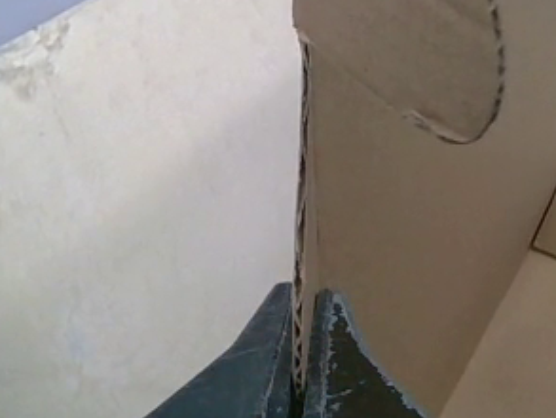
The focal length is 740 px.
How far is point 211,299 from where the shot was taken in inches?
16.76

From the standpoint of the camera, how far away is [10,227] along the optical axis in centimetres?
46.0

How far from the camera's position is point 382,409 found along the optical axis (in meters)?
0.086

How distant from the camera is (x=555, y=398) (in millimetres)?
348

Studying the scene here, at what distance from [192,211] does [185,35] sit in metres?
0.155

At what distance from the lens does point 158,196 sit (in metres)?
0.466

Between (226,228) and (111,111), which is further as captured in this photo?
(111,111)

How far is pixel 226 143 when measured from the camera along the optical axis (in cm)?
48.6

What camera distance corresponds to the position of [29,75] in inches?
20.85

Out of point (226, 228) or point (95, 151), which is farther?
point (95, 151)

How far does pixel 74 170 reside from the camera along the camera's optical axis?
1.578 ft

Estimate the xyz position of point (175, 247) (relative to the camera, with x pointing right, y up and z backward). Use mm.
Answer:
(-59, -23, -445)

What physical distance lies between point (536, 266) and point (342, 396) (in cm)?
34.3

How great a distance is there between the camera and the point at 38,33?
55.3 centimetres

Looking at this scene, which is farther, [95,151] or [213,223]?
[95,151]

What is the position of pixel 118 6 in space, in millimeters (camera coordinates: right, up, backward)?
(-119, 152, -564)

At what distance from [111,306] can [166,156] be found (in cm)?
10.7

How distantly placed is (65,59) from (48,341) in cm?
21.4

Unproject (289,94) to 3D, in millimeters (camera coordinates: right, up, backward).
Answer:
(8, 79, -508)

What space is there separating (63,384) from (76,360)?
0.014 metres

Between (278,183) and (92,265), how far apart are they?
0.120 metres
